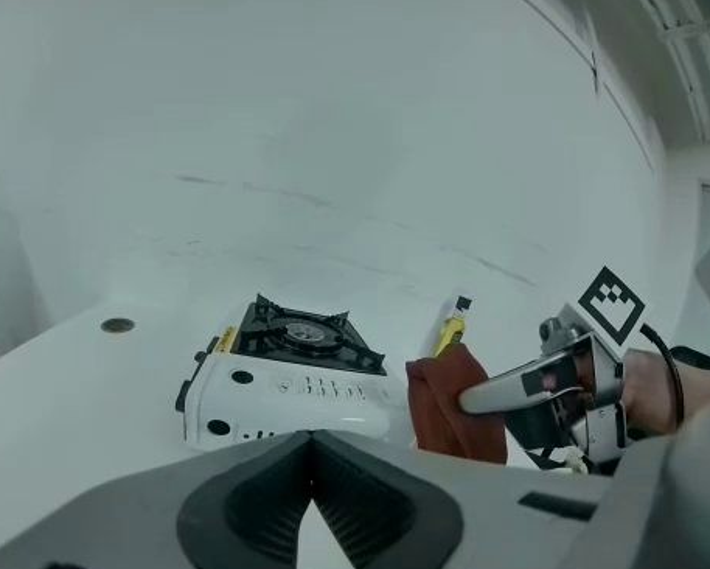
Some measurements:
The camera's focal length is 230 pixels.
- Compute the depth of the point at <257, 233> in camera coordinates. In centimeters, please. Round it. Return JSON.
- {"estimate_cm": 46}
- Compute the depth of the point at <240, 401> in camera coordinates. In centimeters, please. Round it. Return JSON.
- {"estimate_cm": 18}
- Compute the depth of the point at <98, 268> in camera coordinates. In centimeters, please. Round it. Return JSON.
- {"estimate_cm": 36}
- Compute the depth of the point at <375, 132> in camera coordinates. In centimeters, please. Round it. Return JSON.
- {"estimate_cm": 49}
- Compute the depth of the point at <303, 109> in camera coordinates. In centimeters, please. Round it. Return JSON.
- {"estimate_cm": 44}
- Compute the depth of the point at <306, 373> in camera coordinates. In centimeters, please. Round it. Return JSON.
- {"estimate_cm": 26}
